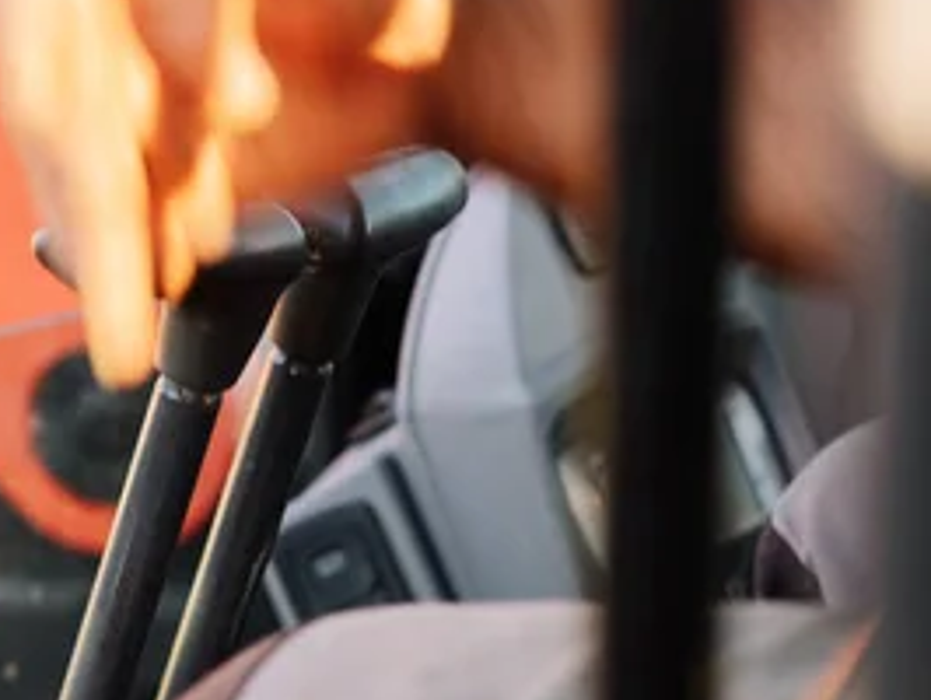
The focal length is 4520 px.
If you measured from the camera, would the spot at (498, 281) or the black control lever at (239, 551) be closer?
The black control lever at (239, 551)

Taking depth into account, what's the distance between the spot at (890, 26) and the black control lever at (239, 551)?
Roughly 0.7 m

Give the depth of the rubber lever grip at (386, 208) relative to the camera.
Roughly 1.3 m

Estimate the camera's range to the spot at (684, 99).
Roughly 0.8 m

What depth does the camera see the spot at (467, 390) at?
Roughly 2.0 m

